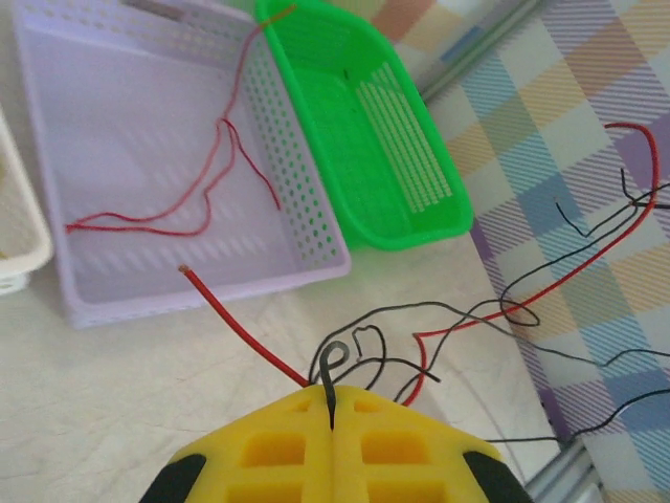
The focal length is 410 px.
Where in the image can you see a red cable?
(236, 325)

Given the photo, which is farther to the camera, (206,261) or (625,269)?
(625,269)

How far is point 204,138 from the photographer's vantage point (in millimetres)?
475

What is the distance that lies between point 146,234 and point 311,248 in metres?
0.17

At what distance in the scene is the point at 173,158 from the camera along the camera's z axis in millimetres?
439

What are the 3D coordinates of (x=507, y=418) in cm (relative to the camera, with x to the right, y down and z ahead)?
(26.7, 24.8, 61.1)

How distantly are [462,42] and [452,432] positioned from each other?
2.871 feet

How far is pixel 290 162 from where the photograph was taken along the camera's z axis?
0.47 meters

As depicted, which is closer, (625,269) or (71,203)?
(71,203)

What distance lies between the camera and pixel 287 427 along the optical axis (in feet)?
0.24

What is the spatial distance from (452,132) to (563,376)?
522 mm

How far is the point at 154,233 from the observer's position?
1.291 ft

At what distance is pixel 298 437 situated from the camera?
7.1 centimetres

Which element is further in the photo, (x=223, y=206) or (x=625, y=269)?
(x=625, y=269)

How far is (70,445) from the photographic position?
0.963 feet

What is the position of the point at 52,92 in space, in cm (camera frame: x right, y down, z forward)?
(-26.3, -15.3, 38.8)

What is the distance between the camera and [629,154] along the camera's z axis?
2.108 feet

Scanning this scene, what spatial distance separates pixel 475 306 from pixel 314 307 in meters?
0.33
